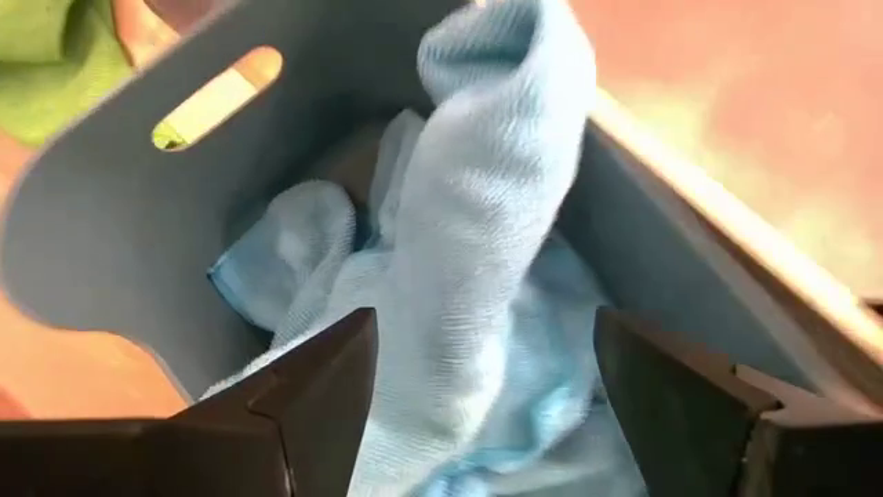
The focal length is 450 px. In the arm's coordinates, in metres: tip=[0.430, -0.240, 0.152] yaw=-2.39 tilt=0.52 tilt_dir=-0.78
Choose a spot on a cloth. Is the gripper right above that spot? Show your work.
Cloth: at (489, 249)
Where the gripper would land: (487, 323)
Offset right in the picture ≈ -0.001 m
Offset up in the picture ≈ 0.020 m
Picture right, in the arm's axes = (cos(yaw), sin(yaw)) = (cos(-2.39), sin(-2.39)) = (-0.731, -0.683)
Picture up, in the arm's axes = (-sin(yaw), cos(yaw)) = (0.683, -0.731)
Move = offset right * picture right + offset up * picture up = -0.001 * (-0.731, -0.683) + 0.020 * (0.683, -0.731) = (0.014, -0.014) m
Target = tip + move = (0.430, -0.240) + (0.014, -0.014) = (0.444, -0.254) m
Distance to move = sqrt(0.014^2 + (-0.014)^2) = 0.01980 m
Lined up (within 0.02 m)? 0.01980 < 0.02, so yes
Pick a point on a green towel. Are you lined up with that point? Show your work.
Green towel: at (62, 55)
Where the gripper would land: (487, 323)
Offset right in the picture ≈ -0.243 m
Offset up in the picture ≈ 0.153 m
Picture right, in the arm's axes = (cos(yaw), sin(yaw)) = (cos(-2.39), sin(-2.39)) = (-0.731, -0.683)
Picture up, in the arm's axes = (-sin(yaw), cos(yaw)) = (0.683, -0.731)
Move = offset right * picture right + offset up * picture up = -0.243 * (-0.731, -0.683) + 0.153 * (0.683, -0.731) = (0.282, 0.054) m
Target = tip + move = (0.430, -0.240) + (0.282, 0.054) = (0.712, -0.186) m
Distance to move = sqrt(0.282^2 + 0.054^2) = 0.287 m
Lined up (within 0.02 m)? 0.287 >= 0.02, so no
